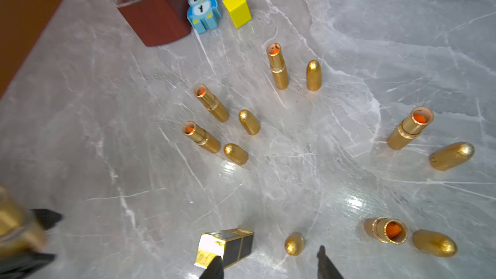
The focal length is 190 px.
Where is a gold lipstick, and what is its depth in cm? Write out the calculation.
Pixel: (206, 97)
Endpoints: (195, 86), (227, 119)
Apparent size = sqrt((227 - 195)^2 + (119 - 86)^2) = 46 px
True size: about 5.6 cm
Depth = focal length * true size / apparent size = 190 * 5.6 / 46 = 23.1 cm
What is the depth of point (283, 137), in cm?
24.7
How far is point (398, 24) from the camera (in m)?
0.25
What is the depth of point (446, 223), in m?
0.18
